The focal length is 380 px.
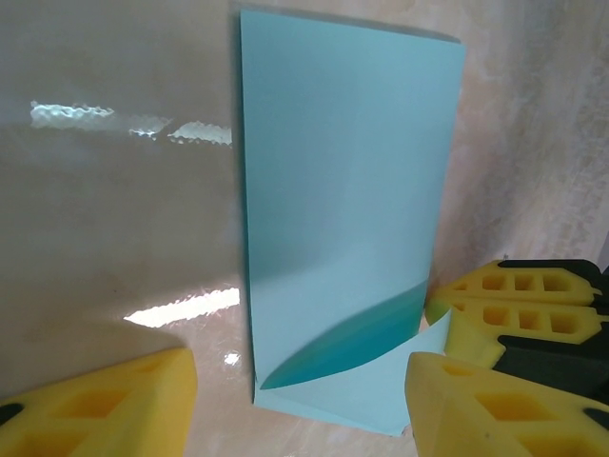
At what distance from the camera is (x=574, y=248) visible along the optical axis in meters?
0.398

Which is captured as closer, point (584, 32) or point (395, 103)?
point (395, 103)

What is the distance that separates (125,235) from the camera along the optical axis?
75 millimetres

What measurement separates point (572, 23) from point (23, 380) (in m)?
0.281

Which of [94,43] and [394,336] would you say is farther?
[394,336]

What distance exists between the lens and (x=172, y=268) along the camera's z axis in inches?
3.32

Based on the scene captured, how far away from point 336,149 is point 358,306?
6.1cm

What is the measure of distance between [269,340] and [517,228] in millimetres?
203

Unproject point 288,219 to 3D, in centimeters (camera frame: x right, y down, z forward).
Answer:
(-0.3, -0.3, 10.3)

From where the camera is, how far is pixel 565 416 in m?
0.061

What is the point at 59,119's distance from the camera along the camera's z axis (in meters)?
0.062

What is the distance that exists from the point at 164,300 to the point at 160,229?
0.017m

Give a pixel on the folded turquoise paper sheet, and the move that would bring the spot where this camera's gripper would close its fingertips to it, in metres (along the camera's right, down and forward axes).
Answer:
[343,190], offset (0.013, -0.047, 0.021)

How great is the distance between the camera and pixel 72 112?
0.206 feet

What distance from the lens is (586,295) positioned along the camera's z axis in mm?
134

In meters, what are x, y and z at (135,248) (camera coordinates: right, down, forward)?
(-0.034, 0.004, 0.077)

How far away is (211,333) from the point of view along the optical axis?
0.098m
